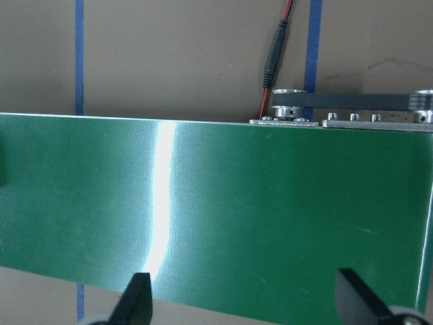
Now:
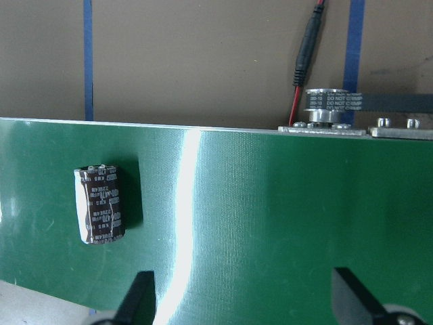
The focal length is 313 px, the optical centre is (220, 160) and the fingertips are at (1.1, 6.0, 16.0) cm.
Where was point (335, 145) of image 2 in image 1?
[293, 134]
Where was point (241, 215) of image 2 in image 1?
[214, 197]
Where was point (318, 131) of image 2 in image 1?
[282, 123]
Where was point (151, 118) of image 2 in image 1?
[136, 113]
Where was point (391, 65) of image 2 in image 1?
[342, 71]
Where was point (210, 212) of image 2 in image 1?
[185, 195]
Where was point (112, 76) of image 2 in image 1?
[102, 76]
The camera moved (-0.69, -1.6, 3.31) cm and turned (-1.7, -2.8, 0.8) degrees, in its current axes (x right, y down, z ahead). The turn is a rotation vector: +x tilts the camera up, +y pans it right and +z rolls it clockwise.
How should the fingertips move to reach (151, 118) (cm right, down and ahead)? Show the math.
In image 1: (136, 113)
Lens distortion: small, but the parallax is too slight for a reliable depth
Depth by eye ≈ 29.3 cm
Right of the camera = (x - centre x) · depth / focal length = (151 - 220) · 29.3 / 313 = -6.5 cm
Down from the camera = (y - centre y) · depth / focal length = (118 - 160) · 29.3 / 313 = -3.9 cm
Offset = (right, down, depth) - fingertips = (-6.5, -3.9, 29.3) - (1.1, 6.0, 16.0) = (-7.6, -9.9, 13.3) cm
Would the fingertips close on that exact spot? no
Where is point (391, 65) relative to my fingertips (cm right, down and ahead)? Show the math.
In image 1: (342, 71)
Lens distortion: small
Without the rotation = (342, 71) rotated by (1.7, 2.8, -0.8) degrees = (360, 57)
Parallax in x = 360 - 391 = -31 px
Pixels from centre = 360 - 220 = 140 px
Depth = (focal length · move right - pixels from centre · move ahead) / parallax = (313 · (-0.69) - 140 · 3.31) / (-31) = (-215.97 - 463.4) / (-31) = -679.37 / (-31) = 21.9 cm
Right of the camera = (x - centre x) · depth / focal length = (391 - 220) · 21.9 / 313 = 12.0 cm
Down from the camera = (y - centre y) · depth / focal length = (65 - 160) · 21.9 / 313 = -6.6 cm
Offset = (right, down, depth) - fingertips = (12.0, -6.6, 21.9) - (1.1, 6.0, 16.0) = (10.9, -12.6, 5.9) cm
Would the fingertips close on that exact spot? no
